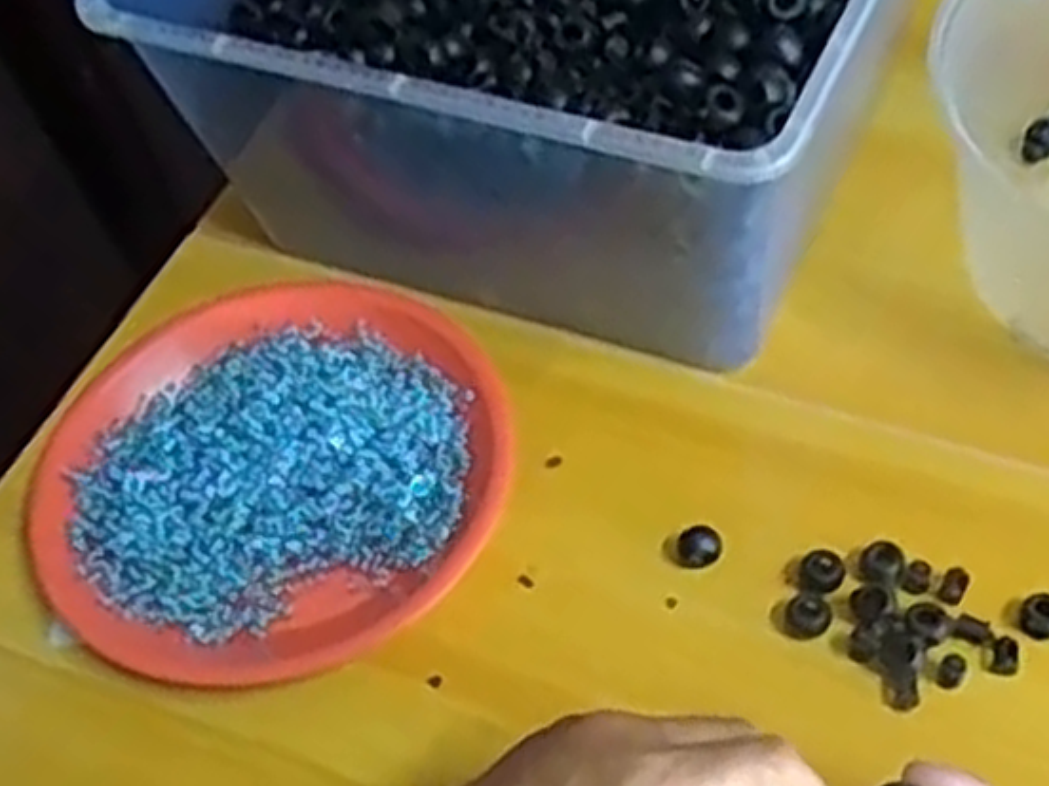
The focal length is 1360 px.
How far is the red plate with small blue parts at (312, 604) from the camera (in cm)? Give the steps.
Edge pixels: (28, 486), (509, 486)
Actual size ≈ 19.9 cm
Size in pixels = 509 - 28 = 481 px
Distance from the camera = focal length * actual size / size in pixels = 1360 * 19.9 / 481 = 56.3 cm
